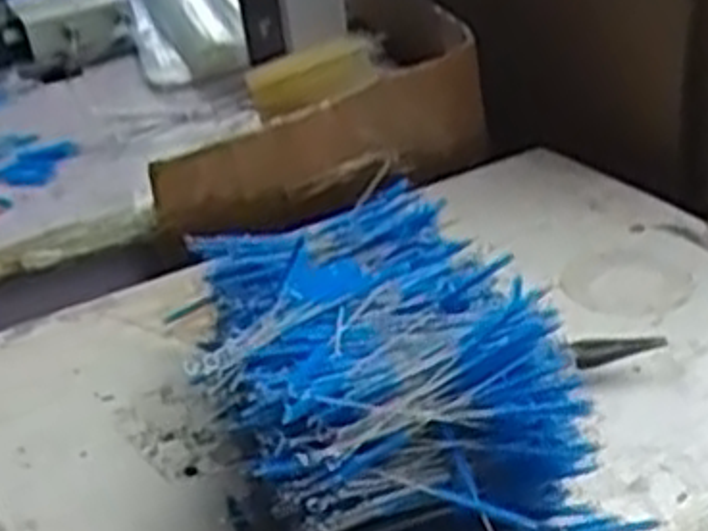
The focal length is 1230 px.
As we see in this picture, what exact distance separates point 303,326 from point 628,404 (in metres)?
0.201

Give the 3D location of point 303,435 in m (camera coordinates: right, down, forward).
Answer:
(-0.024, 0.079, 0.568)

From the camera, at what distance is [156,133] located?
1086 millimetres

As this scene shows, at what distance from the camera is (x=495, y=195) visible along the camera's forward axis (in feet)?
3.263

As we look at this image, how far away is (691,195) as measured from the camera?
3.224 ft

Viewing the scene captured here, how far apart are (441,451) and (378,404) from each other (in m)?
0.040

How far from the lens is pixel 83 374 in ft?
2.714

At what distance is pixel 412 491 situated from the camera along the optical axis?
1.817 feet

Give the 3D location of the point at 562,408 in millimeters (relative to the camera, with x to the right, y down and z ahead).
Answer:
(97, 67, 566)

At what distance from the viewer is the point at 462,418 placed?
563mm

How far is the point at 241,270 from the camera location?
77.2 cm

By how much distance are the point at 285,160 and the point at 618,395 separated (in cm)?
36.9

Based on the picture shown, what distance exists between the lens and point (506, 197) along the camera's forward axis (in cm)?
98.0

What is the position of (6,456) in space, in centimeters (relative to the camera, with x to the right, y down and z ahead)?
(-21.0, 11.6, 74.4)

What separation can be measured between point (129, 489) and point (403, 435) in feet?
0.686

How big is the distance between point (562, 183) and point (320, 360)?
1.413 ft

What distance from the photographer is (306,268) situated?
71.3 cm

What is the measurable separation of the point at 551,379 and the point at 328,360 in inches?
4.30
